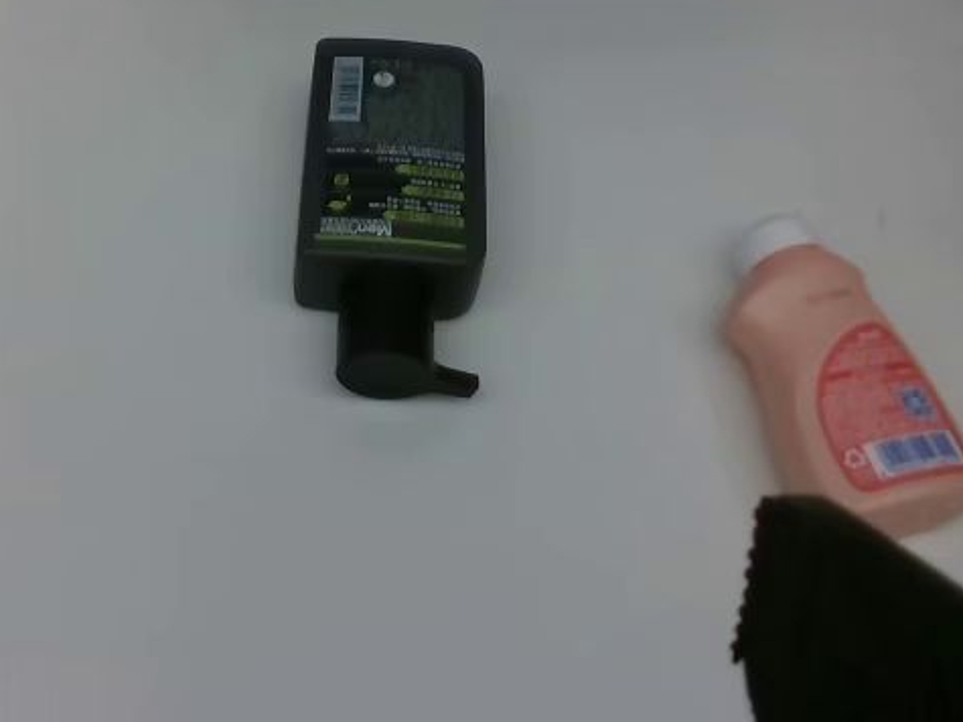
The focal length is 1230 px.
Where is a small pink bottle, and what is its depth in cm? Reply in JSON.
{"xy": [868, 437], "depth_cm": 37.4}
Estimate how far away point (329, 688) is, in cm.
35.7
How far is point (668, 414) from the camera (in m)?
0.415
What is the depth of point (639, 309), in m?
0.439
